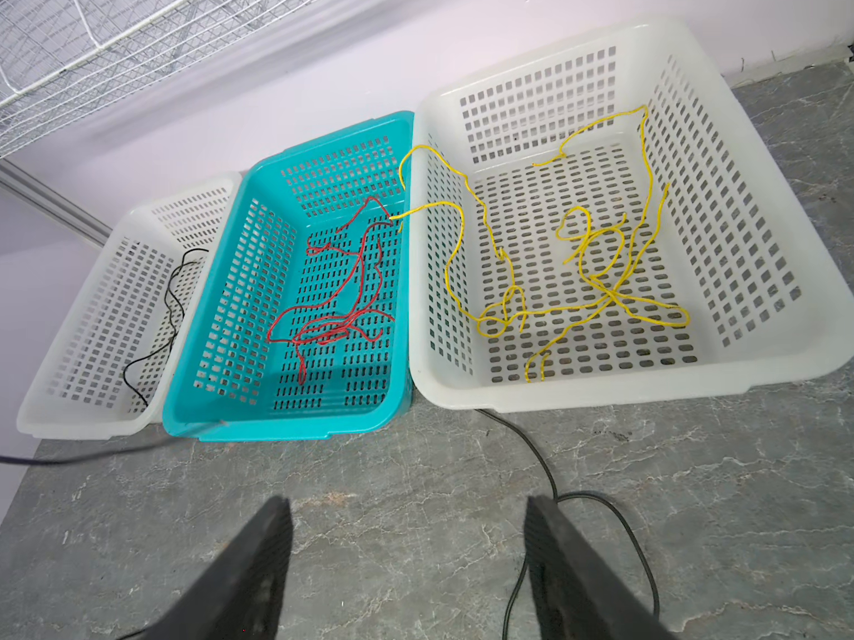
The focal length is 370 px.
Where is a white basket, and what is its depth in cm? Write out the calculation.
Pixel: (80, 403)
Edge pixels: (81, 438), (162, 199)
Apparent size = √((162 - 81)² + (438 - 199)²) = 252 px
Physical size ≈ 36.0 cm
Depth = focal length × physical size / apparent size = 370 × 36.0 / 252 = 52.9 cm
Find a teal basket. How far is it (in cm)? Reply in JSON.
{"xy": [240, 396], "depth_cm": 43.5}
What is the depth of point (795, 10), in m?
0.385
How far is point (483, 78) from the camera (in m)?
0.413
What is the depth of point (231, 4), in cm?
28.2
